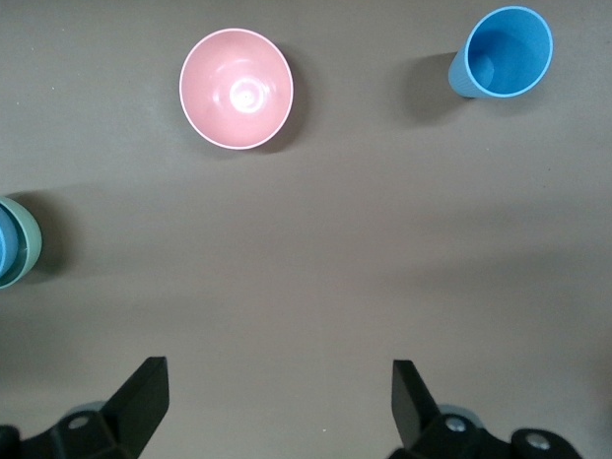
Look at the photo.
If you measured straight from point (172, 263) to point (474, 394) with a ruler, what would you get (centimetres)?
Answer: 48.0 cm
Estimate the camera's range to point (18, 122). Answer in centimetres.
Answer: 53.1 cm
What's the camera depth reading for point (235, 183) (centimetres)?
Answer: 52.1 cm
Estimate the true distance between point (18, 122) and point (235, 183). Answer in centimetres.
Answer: 31.8 cm
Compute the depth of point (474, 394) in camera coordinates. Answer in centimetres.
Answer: 55.3 cm
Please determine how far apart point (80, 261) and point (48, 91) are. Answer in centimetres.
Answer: 24.2 cm
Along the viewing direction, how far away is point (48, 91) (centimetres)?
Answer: 51.9 cm
